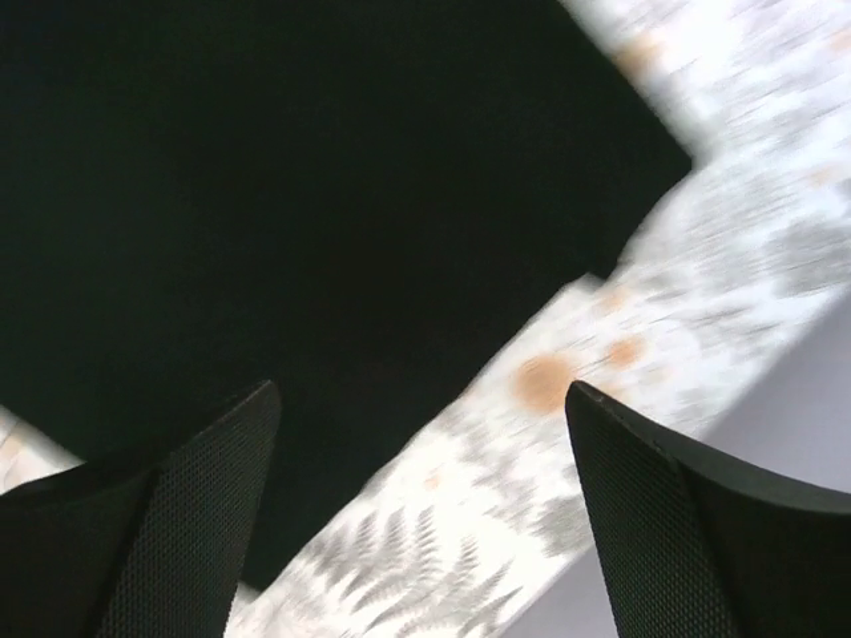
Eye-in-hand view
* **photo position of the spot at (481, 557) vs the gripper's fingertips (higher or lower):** lower
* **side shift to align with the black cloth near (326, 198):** 5.4 cm left
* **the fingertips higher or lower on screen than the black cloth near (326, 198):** lower
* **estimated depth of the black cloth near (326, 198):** 28.9 cm
